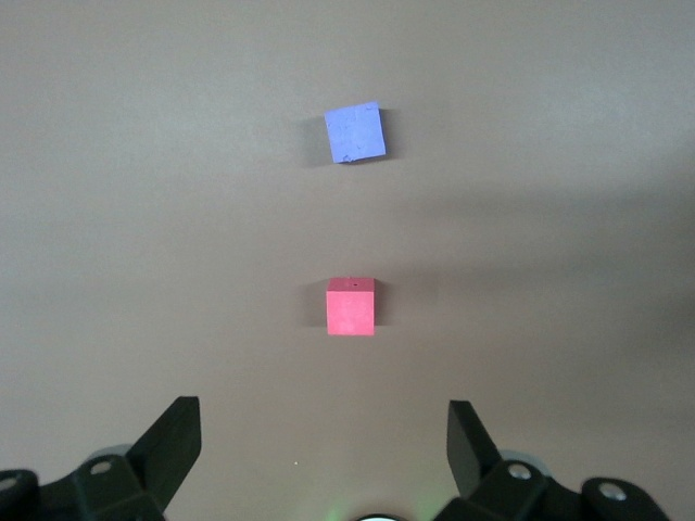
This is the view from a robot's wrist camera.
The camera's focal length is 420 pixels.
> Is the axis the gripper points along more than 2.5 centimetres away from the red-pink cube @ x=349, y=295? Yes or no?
no
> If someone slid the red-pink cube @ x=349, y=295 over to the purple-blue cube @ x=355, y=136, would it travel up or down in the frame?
up
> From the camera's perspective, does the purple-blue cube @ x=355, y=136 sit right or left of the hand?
right
